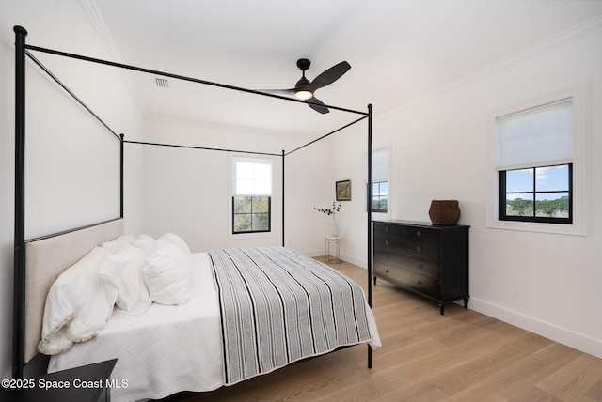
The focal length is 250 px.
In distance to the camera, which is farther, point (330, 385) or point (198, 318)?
point (330, 385)

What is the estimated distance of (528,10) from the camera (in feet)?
6.35

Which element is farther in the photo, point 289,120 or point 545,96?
point 289,120

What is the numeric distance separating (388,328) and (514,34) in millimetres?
2997

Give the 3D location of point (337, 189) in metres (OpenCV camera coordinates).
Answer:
(0.80, -0.26, 5.50)

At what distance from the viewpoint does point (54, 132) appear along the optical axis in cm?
148

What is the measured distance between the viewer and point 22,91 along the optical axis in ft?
3.60

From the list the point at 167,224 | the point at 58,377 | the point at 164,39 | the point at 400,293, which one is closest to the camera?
the point at 58,377

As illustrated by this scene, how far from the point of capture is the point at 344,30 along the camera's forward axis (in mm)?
2129

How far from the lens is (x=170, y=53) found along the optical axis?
2.46 meters

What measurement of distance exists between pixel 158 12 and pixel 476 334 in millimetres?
3984

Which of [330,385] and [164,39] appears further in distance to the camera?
[164,39]

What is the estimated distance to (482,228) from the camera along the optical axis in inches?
114

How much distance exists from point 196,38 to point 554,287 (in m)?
4.03

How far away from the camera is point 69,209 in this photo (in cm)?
165

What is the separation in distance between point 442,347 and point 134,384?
2.33 meters

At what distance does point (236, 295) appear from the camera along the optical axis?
1705 millimetres

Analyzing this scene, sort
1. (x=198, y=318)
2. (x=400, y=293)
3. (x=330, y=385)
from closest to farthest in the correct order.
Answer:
(x=198, y=318), (x=330, y=385), (x=400, y=293)

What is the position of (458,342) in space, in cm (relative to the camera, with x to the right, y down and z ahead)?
(145, 130, 229)

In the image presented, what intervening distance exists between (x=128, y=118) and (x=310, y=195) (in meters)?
3.53

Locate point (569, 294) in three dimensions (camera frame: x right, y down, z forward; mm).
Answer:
(2419, 843, 2238)

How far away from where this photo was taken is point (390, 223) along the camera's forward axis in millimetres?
3479

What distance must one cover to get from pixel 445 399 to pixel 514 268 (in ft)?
5.69
